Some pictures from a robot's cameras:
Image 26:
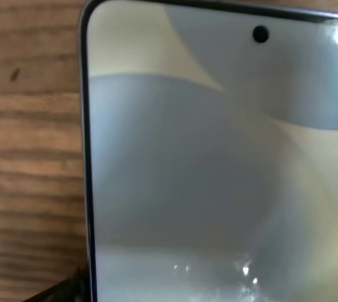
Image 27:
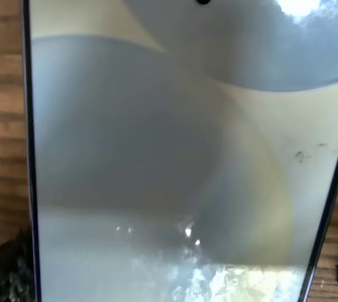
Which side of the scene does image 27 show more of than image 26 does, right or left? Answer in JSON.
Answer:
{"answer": "right"}
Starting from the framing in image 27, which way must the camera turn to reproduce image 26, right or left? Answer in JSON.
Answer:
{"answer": "left"}
